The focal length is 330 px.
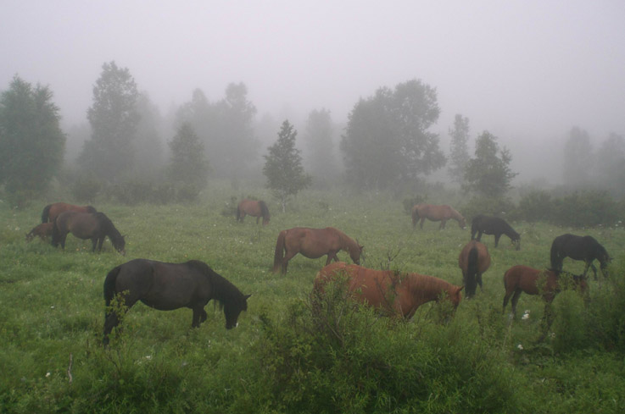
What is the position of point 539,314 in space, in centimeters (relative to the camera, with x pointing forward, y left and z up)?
(819, -558, -265)

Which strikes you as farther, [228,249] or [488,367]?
[228,249]

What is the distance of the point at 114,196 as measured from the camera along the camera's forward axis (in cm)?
2606

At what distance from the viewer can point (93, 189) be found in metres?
24.3

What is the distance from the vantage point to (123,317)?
4309 mm

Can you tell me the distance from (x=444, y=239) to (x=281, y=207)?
12787 millimetres

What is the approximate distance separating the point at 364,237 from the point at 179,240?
8.89 metres

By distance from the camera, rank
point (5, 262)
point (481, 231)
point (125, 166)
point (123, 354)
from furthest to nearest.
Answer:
point (125, 166) > point (481, 231) > point (5, 262) > point (123, 354)

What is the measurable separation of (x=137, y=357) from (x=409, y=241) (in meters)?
14.1

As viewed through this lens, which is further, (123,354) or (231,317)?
(231,317)

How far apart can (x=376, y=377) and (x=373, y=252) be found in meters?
10.1

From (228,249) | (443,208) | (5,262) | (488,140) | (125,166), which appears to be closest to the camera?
(5,262)

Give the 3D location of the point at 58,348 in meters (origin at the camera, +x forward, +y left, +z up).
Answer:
(5.18, 3.94, -2.20)

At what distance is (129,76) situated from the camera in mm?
37031

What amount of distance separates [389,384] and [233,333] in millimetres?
3516

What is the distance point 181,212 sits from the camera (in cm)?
2217

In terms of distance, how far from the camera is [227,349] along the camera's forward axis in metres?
5.41

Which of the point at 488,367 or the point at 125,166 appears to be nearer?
the point at 488,367

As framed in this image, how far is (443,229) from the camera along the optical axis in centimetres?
2073

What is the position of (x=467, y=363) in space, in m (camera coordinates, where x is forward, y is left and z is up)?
(4.00, -1.86, -1.88)

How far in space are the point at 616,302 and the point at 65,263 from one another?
13155 mm

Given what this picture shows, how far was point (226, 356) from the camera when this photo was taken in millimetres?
5211

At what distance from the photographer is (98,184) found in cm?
2492
